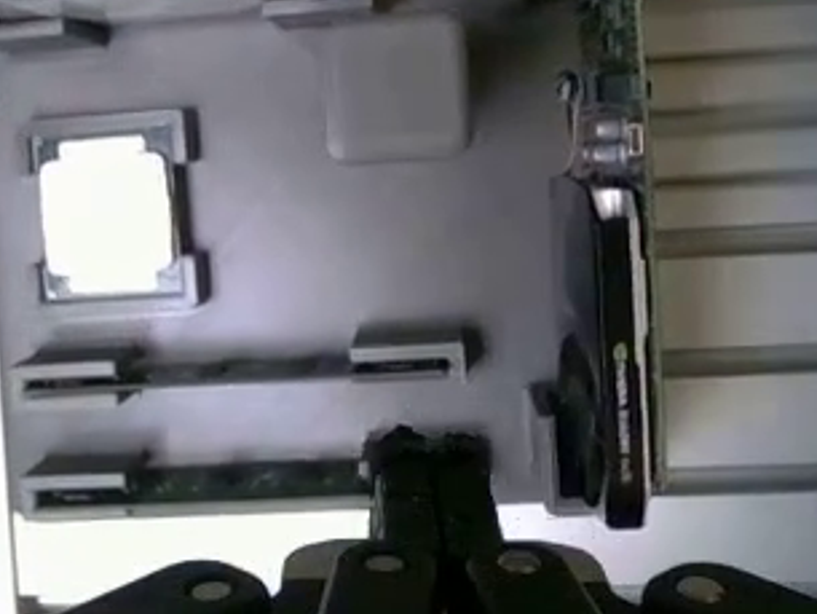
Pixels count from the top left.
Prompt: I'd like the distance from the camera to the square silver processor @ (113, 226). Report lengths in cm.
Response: It's roughly 34 centimetres from the lens.

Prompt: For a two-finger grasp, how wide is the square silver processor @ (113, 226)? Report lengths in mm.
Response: Close to 46 millimetres.

